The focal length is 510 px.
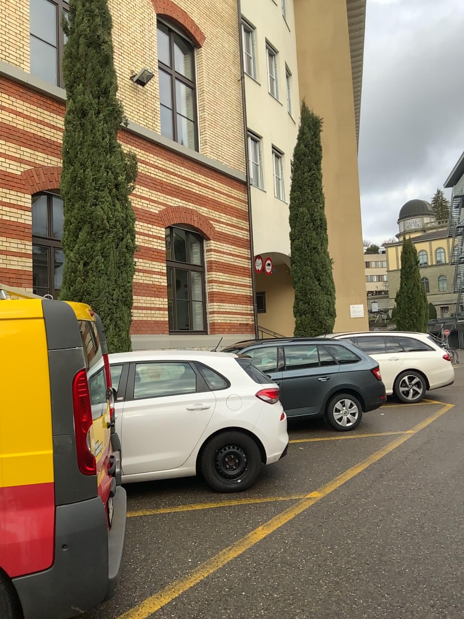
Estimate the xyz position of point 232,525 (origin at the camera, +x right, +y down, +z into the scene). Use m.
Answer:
(0.01, 1.86, 4.32)

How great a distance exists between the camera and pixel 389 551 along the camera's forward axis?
145 inches

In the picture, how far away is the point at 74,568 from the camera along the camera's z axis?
2.55 metres

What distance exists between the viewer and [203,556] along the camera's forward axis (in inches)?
145

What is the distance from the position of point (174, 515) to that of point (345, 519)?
1.52 m

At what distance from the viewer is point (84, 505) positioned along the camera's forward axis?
2.60m

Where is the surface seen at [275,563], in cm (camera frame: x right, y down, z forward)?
(31, 180, 356)

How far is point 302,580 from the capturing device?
332 centimetres

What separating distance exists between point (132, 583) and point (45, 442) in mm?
1360

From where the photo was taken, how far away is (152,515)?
468 centimetres

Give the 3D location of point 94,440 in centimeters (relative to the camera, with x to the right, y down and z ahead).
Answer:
(-74, 74, 278)

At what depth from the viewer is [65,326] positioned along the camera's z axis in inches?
105

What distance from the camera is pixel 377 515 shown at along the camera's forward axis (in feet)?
14.2

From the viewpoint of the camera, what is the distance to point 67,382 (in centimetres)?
263
